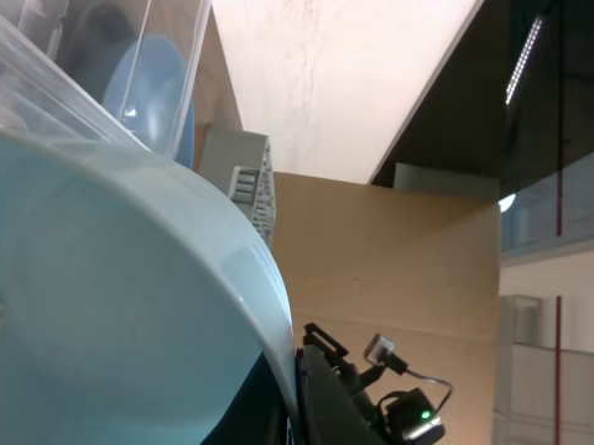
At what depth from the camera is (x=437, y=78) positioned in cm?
71.5

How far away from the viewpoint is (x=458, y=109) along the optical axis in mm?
815

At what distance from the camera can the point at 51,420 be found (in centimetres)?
12.3

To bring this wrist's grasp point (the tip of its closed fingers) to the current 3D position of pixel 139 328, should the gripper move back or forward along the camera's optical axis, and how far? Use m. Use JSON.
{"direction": "forward", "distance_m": 0.031}

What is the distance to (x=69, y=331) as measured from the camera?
12.7 centimetres

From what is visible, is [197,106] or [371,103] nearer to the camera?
[197,106]

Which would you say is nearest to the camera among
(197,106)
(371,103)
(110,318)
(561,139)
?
(110,318)

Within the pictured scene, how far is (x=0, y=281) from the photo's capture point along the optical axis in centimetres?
11.5

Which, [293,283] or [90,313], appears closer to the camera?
[90,313]

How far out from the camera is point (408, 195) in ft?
4.04

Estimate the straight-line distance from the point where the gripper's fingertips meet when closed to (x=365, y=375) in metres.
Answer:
0.52

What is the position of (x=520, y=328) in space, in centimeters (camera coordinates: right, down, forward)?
(116.3, 55.2, 211.1)

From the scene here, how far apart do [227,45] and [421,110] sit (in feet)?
1.34

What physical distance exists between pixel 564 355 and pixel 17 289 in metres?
2.58

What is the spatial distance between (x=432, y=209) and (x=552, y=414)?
164.6 cm

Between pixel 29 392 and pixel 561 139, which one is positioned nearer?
pixel 29 392

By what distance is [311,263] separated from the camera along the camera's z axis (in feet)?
3.90

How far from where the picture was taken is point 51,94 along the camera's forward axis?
0.433 ft

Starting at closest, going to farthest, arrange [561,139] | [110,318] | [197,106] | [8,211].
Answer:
[8,211], [110,318], [197,106], [561,139]

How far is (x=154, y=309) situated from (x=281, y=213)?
1.10 m

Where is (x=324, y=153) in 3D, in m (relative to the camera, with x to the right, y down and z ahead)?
(0.073, -0.183, 1.074)

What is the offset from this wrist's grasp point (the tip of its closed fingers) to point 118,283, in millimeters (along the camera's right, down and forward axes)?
(-51, -15, 26)

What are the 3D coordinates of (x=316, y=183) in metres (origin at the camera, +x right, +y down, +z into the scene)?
(0.058, -0.120, 1.247)

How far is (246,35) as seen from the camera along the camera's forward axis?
0.64 meters

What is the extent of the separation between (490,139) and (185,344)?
969mm

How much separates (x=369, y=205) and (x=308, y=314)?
37.2cm

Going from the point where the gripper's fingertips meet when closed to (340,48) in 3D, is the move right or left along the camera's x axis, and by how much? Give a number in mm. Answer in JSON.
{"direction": "right", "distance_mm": 73}
